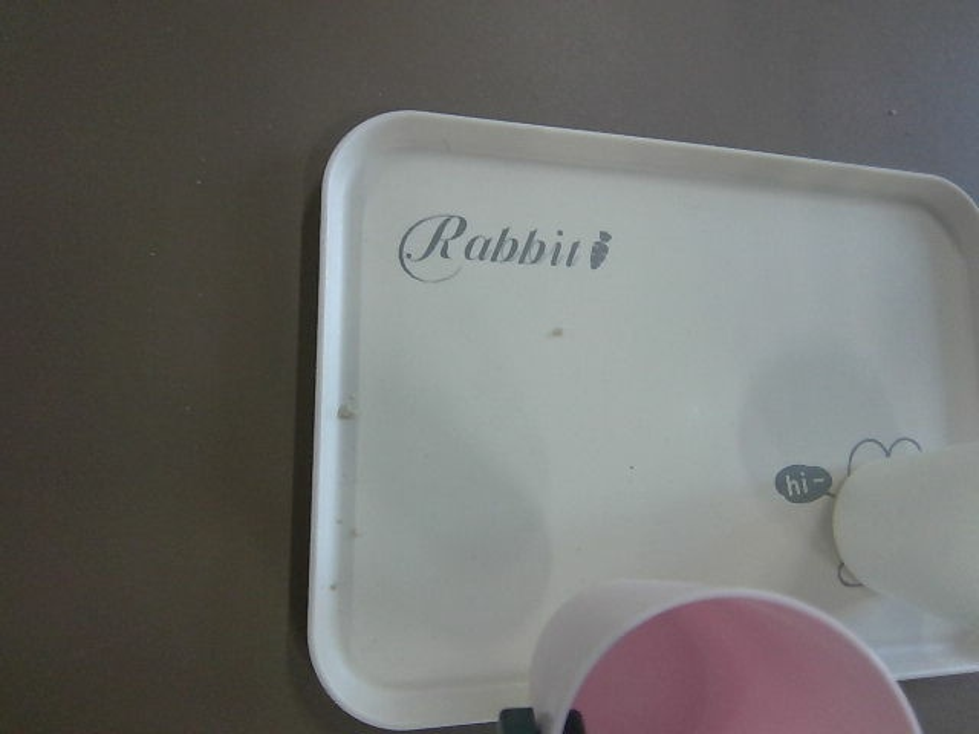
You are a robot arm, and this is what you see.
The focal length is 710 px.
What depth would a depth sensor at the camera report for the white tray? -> About 0.281 meters from the camera.
